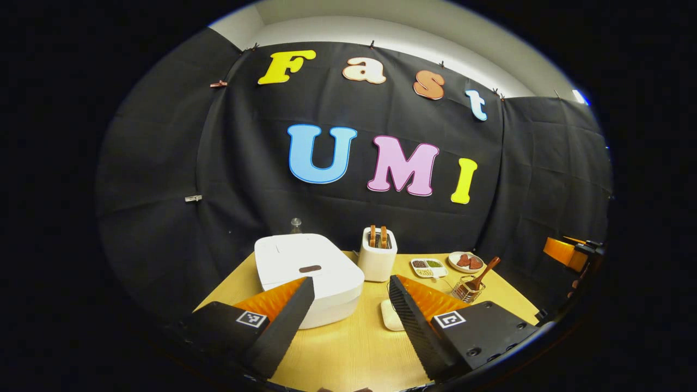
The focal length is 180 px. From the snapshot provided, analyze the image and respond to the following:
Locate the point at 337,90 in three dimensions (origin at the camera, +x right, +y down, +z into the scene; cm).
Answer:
(-6.1, -62.2, 71.4)

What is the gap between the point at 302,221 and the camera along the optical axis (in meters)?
0.83

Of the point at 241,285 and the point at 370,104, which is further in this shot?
the point at 370,104

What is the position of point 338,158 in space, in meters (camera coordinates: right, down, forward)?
(-0.054, -0.221, 0.791)

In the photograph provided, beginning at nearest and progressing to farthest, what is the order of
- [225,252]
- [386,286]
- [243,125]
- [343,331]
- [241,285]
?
[343,331]
[241,285]
[386,286]
[243,125]
[225,252]

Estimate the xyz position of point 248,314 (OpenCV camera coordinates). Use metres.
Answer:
(-0.059, 0.076, 0.067)

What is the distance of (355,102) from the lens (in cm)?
73.6

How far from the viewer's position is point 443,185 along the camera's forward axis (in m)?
0.82

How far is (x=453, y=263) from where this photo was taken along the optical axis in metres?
0.68

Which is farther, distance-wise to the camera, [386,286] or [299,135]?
[299,135]

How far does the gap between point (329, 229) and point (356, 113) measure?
2.170ft

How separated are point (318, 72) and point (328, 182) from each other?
0.68m

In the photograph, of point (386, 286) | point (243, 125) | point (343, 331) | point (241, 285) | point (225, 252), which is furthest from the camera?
point (225, 252)

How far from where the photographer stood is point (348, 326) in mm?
361

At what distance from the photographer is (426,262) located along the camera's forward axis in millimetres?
704

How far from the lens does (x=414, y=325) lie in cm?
7.5

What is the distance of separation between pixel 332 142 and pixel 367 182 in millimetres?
269

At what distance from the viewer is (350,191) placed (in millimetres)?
823

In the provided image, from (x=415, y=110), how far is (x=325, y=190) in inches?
25.79

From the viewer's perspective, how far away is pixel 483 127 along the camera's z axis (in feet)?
2.39

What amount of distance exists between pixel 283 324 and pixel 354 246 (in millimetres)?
822

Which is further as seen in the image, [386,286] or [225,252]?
[225,252]

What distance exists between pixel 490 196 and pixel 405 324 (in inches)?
43.94
